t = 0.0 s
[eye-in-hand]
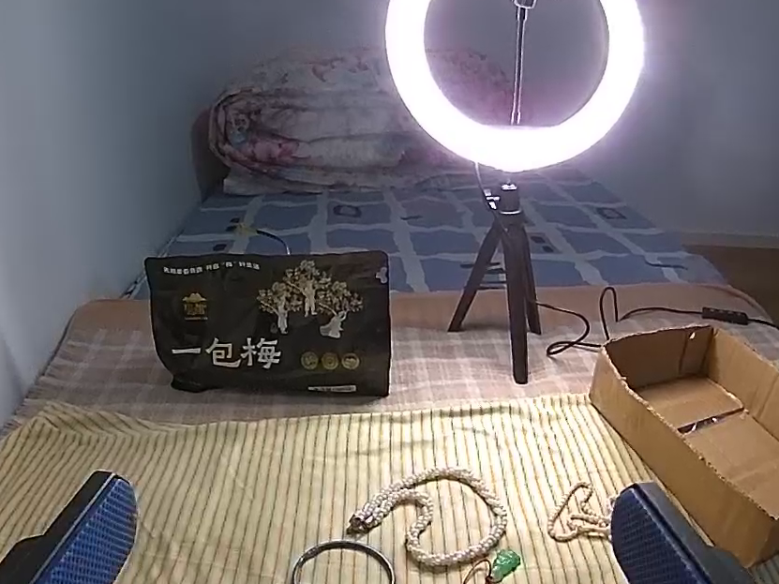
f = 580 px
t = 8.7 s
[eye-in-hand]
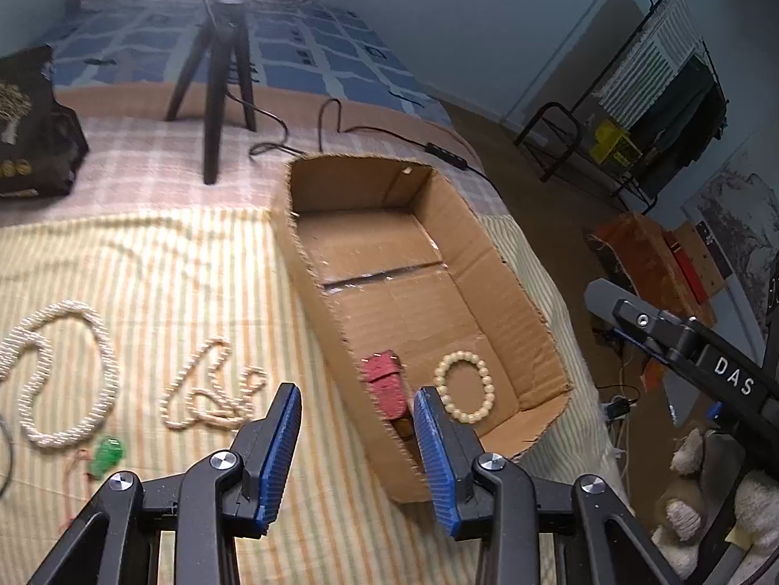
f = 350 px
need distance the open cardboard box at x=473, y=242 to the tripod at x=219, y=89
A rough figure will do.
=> 276mm
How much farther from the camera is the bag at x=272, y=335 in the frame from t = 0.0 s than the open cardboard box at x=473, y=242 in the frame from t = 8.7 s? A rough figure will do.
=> 239mm
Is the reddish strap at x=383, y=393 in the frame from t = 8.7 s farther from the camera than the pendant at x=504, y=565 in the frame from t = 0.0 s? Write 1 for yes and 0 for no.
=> 0
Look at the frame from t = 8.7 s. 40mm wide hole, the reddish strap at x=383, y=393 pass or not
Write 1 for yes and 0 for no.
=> 1
